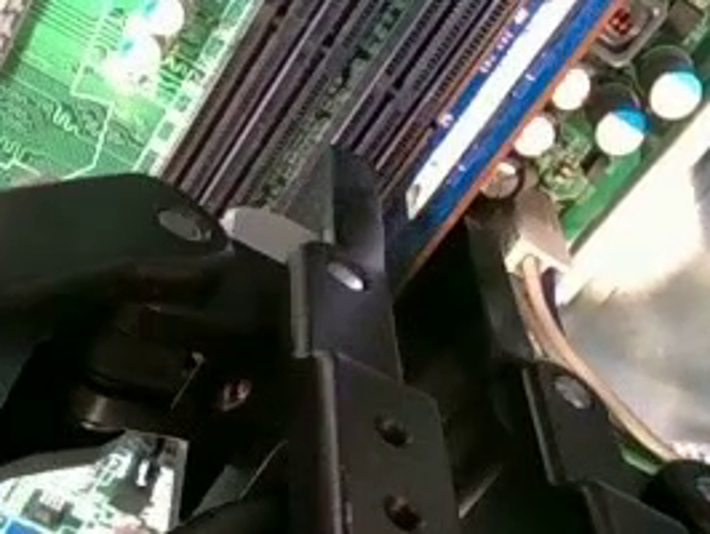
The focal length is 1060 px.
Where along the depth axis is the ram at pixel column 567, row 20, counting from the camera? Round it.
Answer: 5 inches
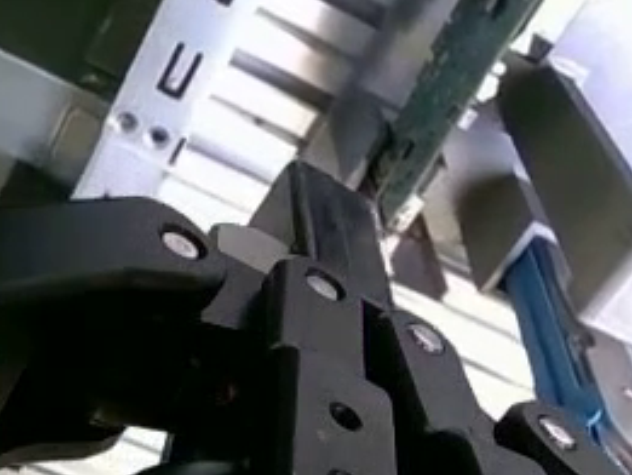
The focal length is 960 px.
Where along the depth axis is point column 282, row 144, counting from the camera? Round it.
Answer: 15 inches
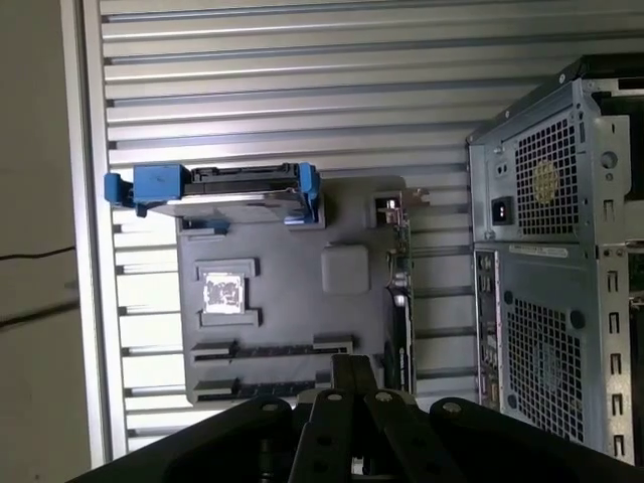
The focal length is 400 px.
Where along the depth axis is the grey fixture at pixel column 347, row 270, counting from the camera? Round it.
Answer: 9 inches
